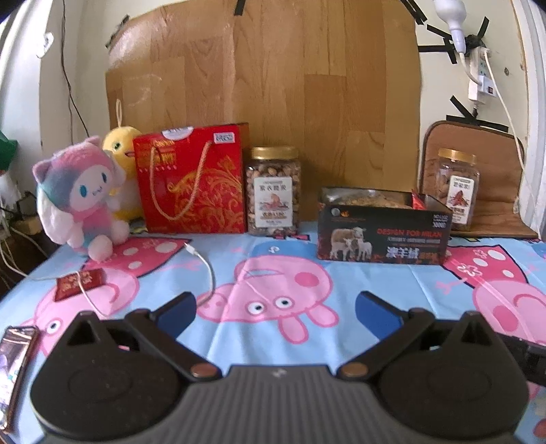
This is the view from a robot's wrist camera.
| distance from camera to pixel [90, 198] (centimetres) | 31 |
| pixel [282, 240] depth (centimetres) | 41 |
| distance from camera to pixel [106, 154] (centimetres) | 36 |
